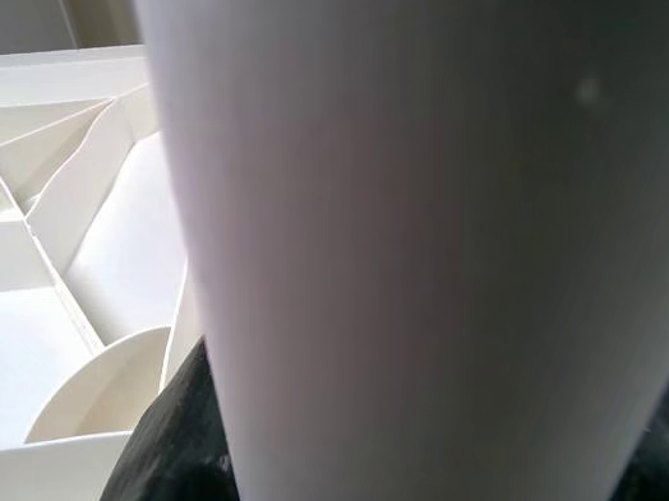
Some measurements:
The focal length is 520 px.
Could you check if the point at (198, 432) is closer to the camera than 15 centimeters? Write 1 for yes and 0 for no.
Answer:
1
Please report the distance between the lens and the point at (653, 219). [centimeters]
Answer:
4.6
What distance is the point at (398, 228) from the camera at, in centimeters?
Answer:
4.5
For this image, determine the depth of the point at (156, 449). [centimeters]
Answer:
5.9
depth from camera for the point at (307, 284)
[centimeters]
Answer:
5.1
